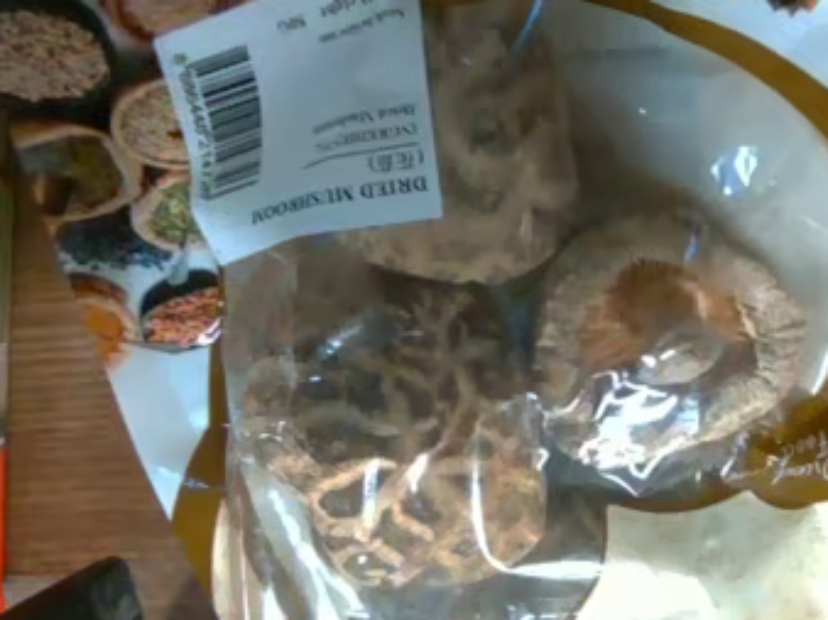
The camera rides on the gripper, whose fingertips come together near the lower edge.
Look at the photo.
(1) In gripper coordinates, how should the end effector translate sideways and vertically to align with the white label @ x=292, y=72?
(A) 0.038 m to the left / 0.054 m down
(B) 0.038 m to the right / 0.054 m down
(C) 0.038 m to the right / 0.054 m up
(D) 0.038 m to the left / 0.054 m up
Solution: (D) 0.038 m to the left / 0.054 m up
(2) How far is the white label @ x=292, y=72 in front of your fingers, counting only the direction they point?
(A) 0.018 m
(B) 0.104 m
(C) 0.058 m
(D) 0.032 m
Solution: (C) 0.058 m
